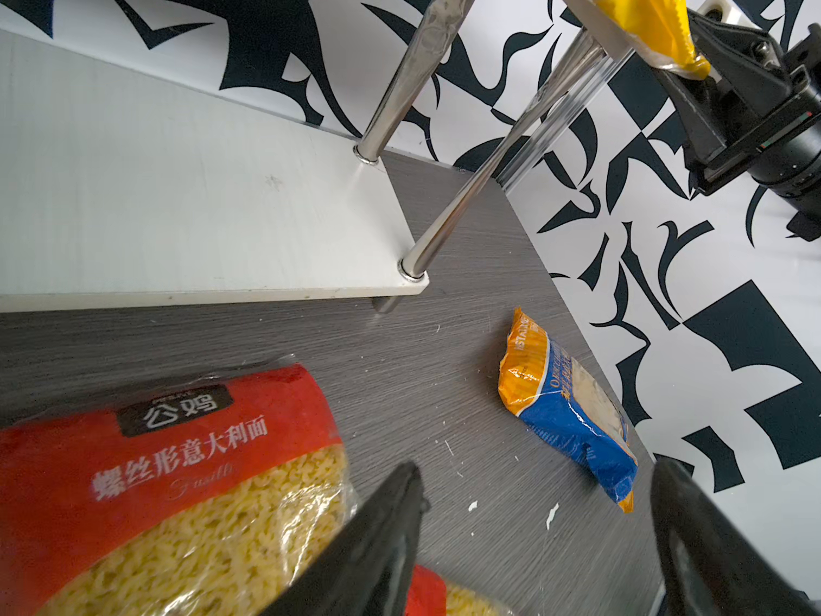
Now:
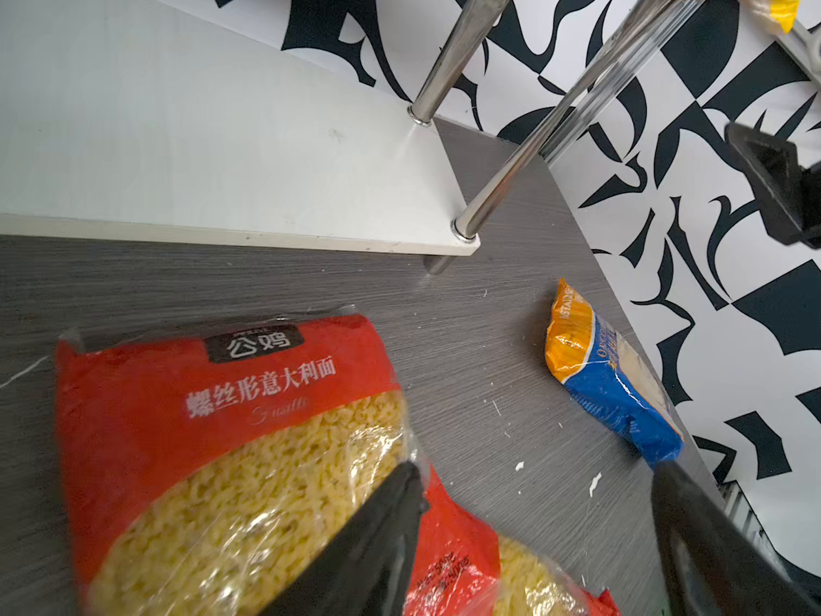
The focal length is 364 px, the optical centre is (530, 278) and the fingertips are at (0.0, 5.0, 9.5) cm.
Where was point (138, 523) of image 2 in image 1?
out of view
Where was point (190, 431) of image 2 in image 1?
[96, 515]
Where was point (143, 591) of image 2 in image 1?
out of view
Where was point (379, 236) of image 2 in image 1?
[319, 283]
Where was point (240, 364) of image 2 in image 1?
[158, 434]
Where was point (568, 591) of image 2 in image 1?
out of view
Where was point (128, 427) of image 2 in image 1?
[23, 518]
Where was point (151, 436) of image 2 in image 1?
[50, 525]
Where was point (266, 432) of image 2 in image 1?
[186, 506]
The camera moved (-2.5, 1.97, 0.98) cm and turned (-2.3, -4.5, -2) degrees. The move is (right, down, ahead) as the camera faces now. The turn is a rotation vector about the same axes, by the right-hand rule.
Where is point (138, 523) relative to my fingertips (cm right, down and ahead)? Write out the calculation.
Same point in image 1: out of view, so can't triangulate
Depth by eye ≈ 16.4 cm
Right of the camera ≈ -17.7 cm
Down from the camera ≈ 10.4 cm
From the fingertips = (right, down, depth) - fingertips = (-17.7, 10.4, 16.4) - (0.0, 5.0, 9.5) = (-17.7, 5.4, 6.9) cm
If I closed now, would that point be between the fingertips? no
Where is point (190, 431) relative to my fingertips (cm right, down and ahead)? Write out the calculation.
Same point in image 1: (96, 515)
Lens distortion: small, but non-square pixels can throw off triangulation
Depth by eye ≈ 18.9 cm
Right of the camera ≈ -17.7 cm
Down from the camera ≈ 7.5 cm
From the fingertips = (right, down, depth) - fingertips = (-17.7, 7.5, 18.9) - (0.0, 5.0, 9.5) = (-17.7, 2.5, 9.4) cm
If I closed now, would that point be between the fingertips? no
